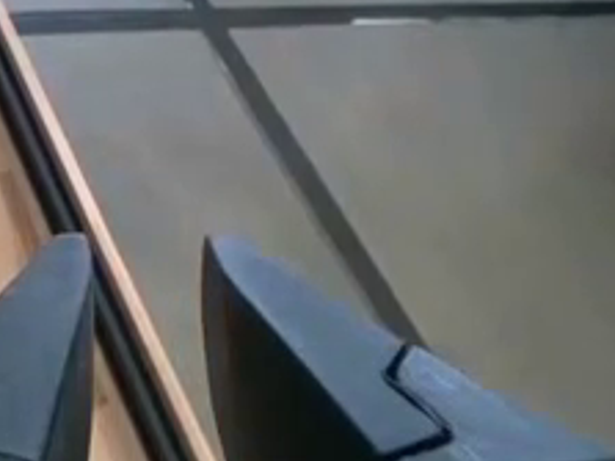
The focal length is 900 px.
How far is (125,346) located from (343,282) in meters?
1.430

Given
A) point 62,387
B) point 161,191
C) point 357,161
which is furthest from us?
point 357,161

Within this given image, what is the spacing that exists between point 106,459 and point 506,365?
5.419 feet

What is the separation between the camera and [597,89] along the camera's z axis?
3002 millimetres

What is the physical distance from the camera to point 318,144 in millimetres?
2198

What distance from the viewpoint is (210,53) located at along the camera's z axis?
86.42 inches

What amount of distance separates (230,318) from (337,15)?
255.7 cm

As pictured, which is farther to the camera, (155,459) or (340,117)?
(340,117)

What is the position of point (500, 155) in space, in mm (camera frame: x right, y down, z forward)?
(489, -202, 2540)

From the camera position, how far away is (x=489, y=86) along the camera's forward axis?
8.936ft

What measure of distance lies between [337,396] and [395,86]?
2476 mm

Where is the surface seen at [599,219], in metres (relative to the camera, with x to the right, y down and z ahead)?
(0.730, -0.039, 2.579)

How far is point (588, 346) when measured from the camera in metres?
2.247

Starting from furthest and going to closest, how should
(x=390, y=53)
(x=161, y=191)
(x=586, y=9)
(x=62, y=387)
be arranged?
(x=586, y=9)
(x=390, y=53)
(x=161, y=191)
(x=62, y=387)

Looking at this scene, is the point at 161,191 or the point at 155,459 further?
the point at 161,191

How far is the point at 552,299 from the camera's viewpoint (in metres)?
2.288

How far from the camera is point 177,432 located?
21.02 inches

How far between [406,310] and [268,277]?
1946 mm

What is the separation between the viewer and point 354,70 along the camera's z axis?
96.69 inches

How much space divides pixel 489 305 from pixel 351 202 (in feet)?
1.208

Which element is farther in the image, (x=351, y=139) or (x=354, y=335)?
(x=351, y=139)

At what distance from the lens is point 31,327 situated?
0.254ft

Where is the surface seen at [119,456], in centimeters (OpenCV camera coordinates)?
(-10.7, 13.0, 52.1)
